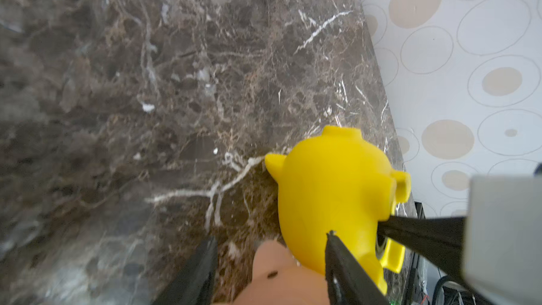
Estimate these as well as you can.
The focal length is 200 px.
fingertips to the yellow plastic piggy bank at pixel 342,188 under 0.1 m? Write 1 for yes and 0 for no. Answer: 1
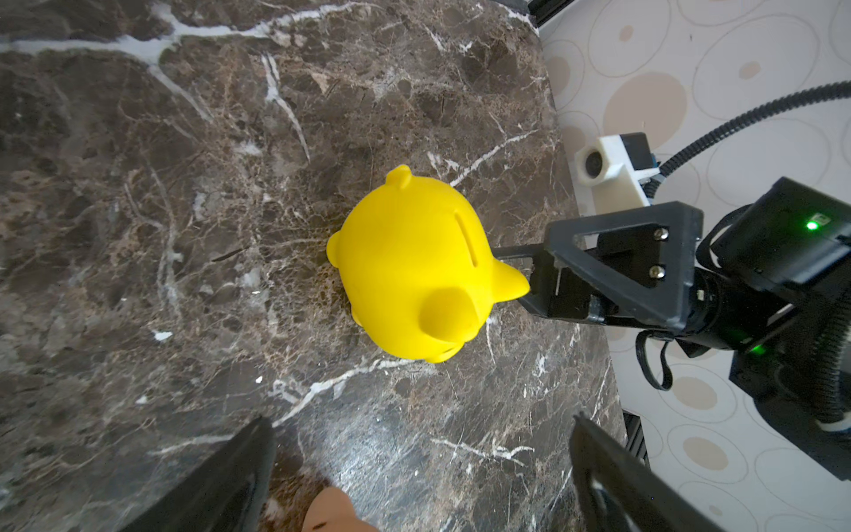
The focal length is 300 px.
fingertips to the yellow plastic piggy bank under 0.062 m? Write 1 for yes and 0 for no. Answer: 0
